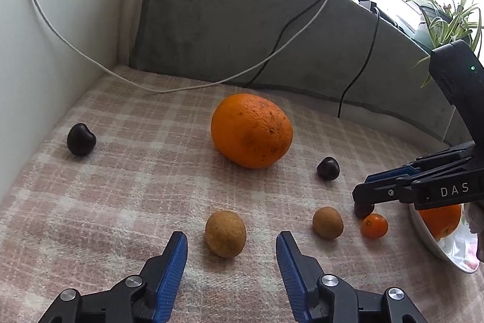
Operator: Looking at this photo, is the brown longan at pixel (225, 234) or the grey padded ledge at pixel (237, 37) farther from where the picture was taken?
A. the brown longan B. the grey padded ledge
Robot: B
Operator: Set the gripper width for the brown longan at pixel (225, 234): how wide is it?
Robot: 2.6 centimetres
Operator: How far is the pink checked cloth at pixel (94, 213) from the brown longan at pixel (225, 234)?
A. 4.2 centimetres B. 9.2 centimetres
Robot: B
